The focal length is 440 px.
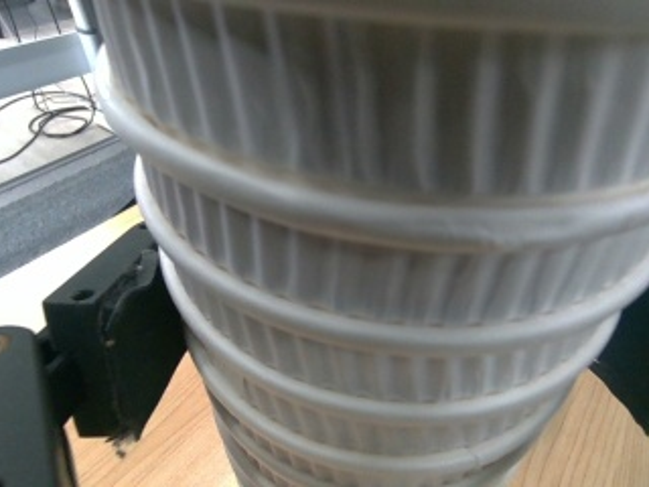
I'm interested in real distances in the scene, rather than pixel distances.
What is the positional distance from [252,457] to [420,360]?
46mm

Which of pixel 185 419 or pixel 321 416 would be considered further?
pixel 185 419

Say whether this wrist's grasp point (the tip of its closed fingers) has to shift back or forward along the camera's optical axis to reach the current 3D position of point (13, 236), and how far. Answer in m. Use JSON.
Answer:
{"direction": "forward", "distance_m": 1.249}

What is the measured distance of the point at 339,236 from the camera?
0.153ft

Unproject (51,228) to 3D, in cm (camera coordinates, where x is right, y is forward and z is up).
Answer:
(-83.4, 138.9, 4.6)

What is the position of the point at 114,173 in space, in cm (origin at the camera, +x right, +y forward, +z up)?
(-74.8, 161.1, 25.0)

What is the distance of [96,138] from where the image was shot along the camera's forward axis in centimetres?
179.7

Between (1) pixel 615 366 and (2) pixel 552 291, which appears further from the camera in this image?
(1) pixel 615 366

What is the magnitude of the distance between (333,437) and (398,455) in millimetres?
11

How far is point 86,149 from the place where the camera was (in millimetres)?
1727

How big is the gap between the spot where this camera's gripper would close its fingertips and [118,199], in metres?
1.560

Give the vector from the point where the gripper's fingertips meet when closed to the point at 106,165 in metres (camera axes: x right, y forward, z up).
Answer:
(-0.808, 1.547, 0.282)

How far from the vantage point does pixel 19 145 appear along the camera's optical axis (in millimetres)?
1748

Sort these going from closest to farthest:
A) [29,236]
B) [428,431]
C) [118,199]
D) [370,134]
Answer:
1. [370,134]
2. [428,431]
3. [29,236]
4. [118,199]

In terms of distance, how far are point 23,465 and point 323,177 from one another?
4.4cm

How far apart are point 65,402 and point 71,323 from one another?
12 millimetres

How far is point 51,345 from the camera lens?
0.228ft

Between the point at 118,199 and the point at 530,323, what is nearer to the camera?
the point at 530,323

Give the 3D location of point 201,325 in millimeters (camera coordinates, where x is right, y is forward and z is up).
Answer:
(-19, 70, -13)

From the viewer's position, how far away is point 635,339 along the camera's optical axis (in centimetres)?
7.2

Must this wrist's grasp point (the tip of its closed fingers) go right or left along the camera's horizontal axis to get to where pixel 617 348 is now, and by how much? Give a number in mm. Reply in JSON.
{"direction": "right", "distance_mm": 43}

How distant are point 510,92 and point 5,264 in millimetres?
1533

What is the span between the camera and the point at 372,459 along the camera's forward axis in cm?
6.8

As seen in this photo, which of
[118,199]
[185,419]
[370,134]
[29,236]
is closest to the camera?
[370,134]

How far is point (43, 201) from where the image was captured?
1.485 m

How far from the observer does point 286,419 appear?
69 millimetres

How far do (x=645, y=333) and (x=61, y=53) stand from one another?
1.895 metres
